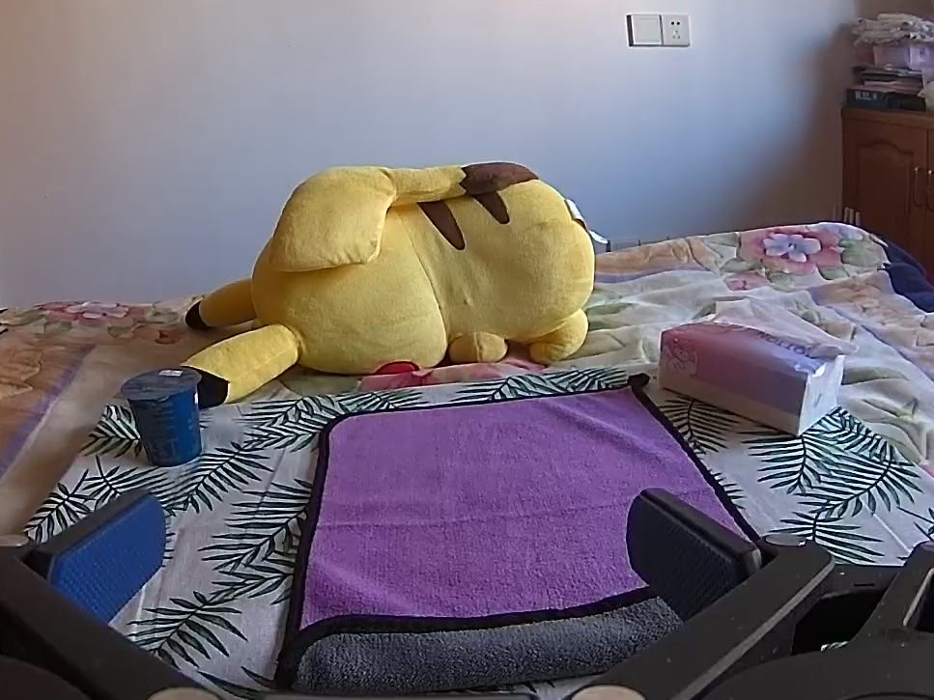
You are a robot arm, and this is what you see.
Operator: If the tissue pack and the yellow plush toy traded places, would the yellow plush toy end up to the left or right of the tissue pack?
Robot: Right.
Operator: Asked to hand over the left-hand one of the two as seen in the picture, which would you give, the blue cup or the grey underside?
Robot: The blue cup.
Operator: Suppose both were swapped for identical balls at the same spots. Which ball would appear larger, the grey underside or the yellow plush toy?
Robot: The grey underside.
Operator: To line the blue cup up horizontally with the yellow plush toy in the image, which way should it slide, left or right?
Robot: Right.
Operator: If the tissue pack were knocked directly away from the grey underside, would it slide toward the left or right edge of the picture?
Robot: Right.
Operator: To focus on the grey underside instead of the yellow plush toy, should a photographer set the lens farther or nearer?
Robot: Nearer.
